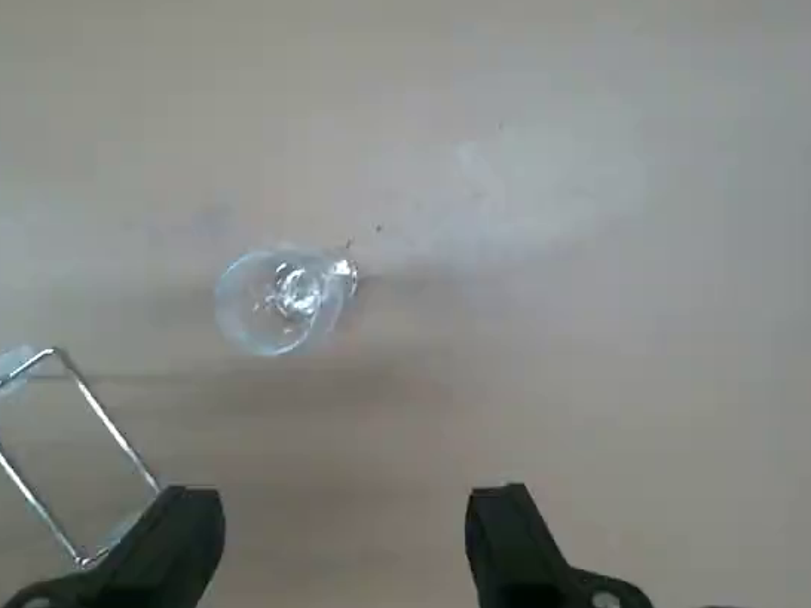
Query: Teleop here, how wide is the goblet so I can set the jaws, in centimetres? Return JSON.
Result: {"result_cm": 12.8}
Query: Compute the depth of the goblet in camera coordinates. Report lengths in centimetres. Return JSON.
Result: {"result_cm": 54.3}
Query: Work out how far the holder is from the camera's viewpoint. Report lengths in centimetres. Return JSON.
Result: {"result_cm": 57.2}
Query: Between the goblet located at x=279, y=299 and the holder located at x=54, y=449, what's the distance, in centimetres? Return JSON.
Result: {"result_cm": 27.8}
